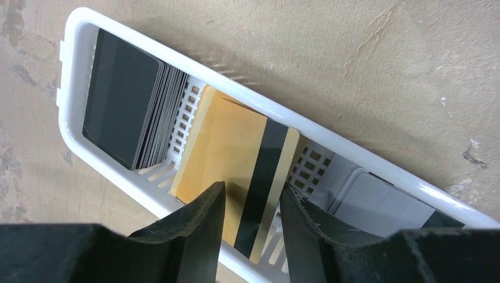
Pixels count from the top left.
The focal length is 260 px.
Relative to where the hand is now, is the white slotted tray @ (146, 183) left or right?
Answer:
Left
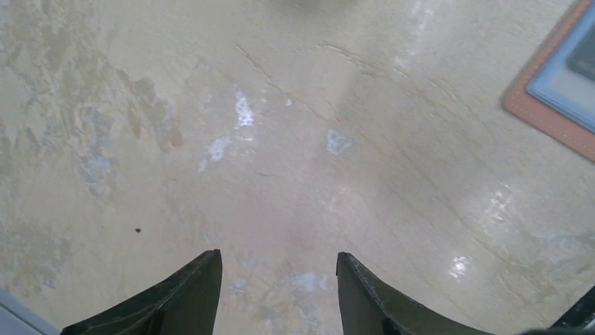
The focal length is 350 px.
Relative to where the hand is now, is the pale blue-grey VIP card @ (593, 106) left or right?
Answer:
Right
